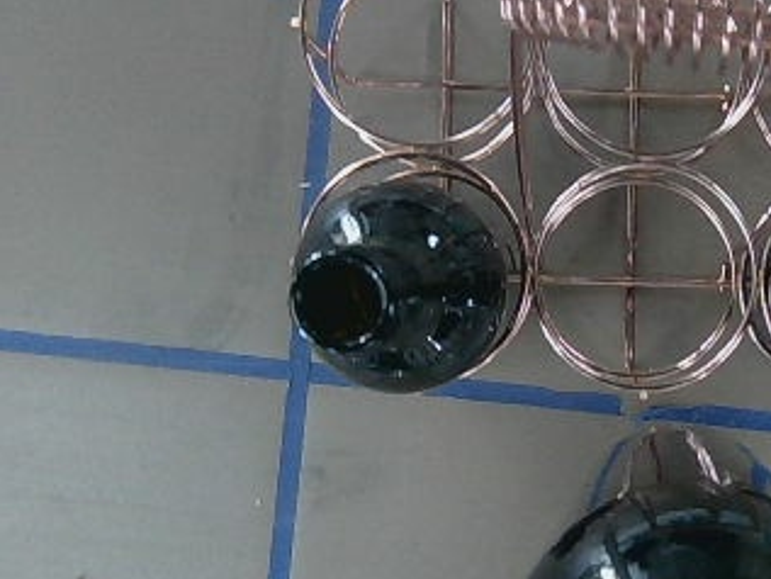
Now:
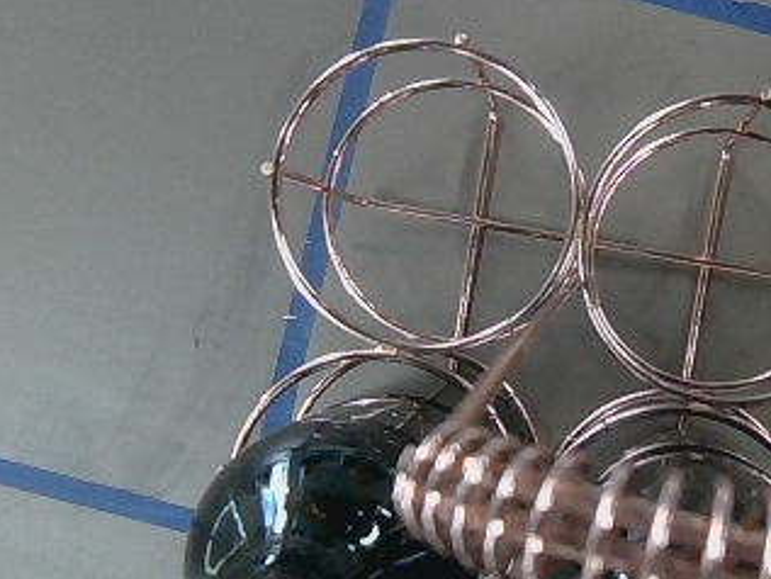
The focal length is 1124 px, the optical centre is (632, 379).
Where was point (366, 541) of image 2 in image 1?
[432, 243]
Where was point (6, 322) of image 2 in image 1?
[70, 224]
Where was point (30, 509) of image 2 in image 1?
[112, 376]
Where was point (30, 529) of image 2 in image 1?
[115, 392]
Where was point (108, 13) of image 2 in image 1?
out of view
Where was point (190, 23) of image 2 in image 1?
out of view
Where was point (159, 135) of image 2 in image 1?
[176, 51]
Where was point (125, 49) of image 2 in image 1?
out of view
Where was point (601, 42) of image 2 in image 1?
out of view
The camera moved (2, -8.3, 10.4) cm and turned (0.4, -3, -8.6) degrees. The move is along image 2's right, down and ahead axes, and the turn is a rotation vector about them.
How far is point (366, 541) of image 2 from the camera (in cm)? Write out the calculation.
Same point in image 1: (432, 243)
Lens distortion: small
With the camera's turn undone = (432, 243) rotated by (-0.4, 3, 8.6) degrees = (514, 228)
Disparity in y = 228 - 541 = -313 px
Pixels from centre = 228 - 379 = -151 px
Depth = (focal length * move down - pixels from centre * move ahead) / disparity = (1124 * (-8.3) - (-151) * 10.4) / (-313) = (-9329.2 - (-1570.4)) / (-313) = -7758.8 / (-313) = 24.8 cm
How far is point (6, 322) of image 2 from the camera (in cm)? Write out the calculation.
Same point in image 1: (70, 224)
Lens distortion: small
With the camera's turn undone = (70, 224) rotated by (-0.4, 3, 8.6) degrees = (170, 160)
Disparity in x = 170 - 6 = 164 px
Pixels from centre = 170 - 632 = -462 px
Depth = (focal length * move right - pixels from centre * move ahead) / disparity = (1124 * 2 - (-462) * 10.4) / 164 = (2248 - (-4804.8)) / 164 = 7052.8 / 164 = 43.0 cm
